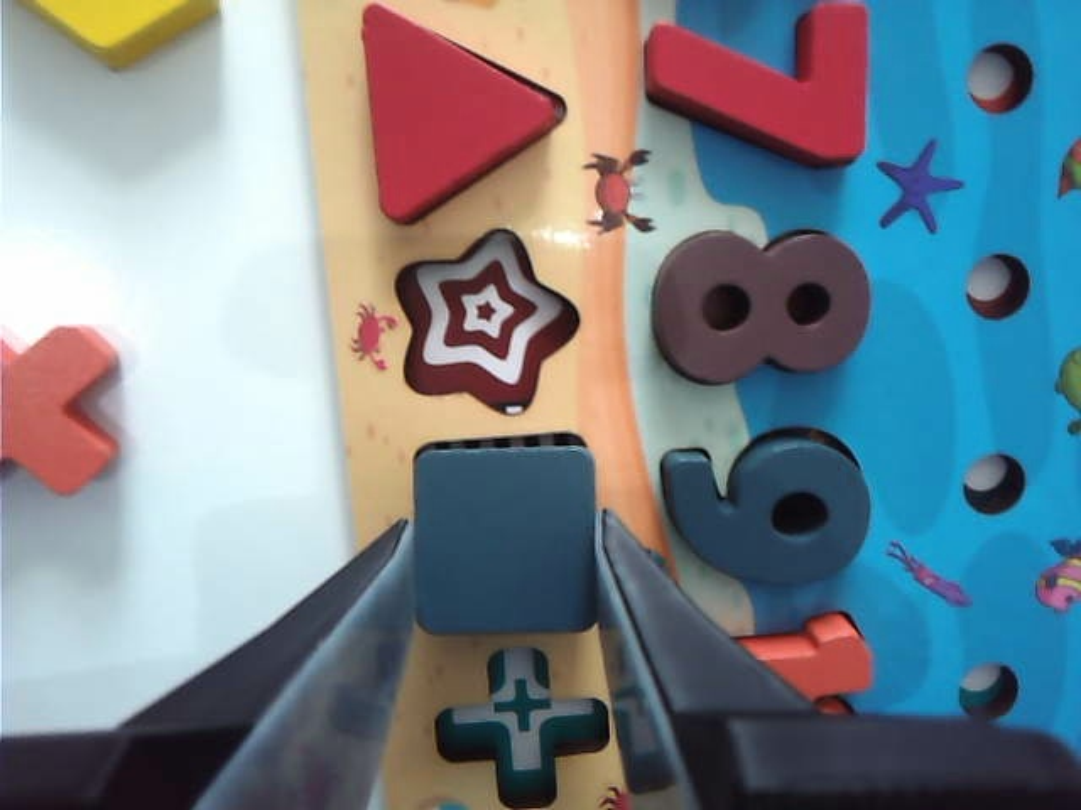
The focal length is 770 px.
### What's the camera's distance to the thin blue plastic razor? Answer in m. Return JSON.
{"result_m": null}

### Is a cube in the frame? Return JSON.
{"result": true}

